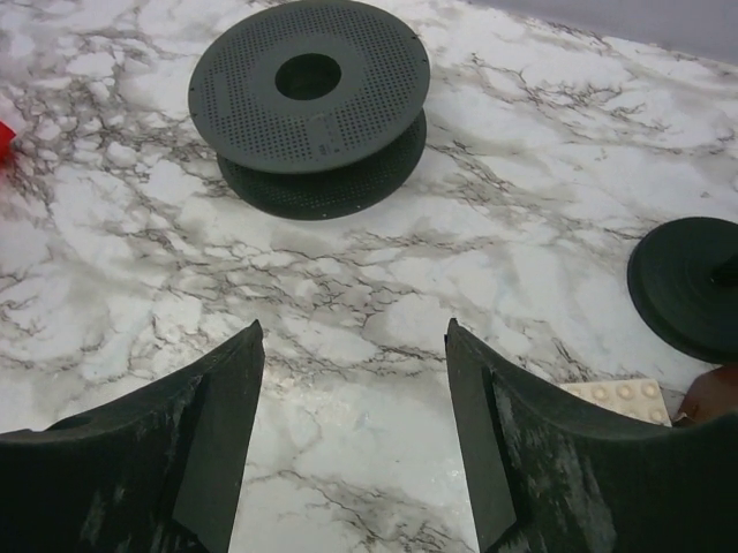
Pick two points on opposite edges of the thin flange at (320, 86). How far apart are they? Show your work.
Physical size ~ 19.7 cm
Edge pixels: (189, 86), (428, 86)
Apparent size = 428 - 189 = 239 px
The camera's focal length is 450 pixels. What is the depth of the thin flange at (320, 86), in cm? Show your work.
Distance = focal length * physical size / apparent size = 450 * 19.7 / 239 = 37.1 cm
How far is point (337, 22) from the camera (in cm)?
39.5
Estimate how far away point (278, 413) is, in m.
0.319
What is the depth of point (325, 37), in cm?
38.7
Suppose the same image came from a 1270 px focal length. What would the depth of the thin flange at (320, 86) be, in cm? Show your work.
Distance = focal length * physical size / apparent size = 1270 * 19.7 / 239 = 104.7 cm
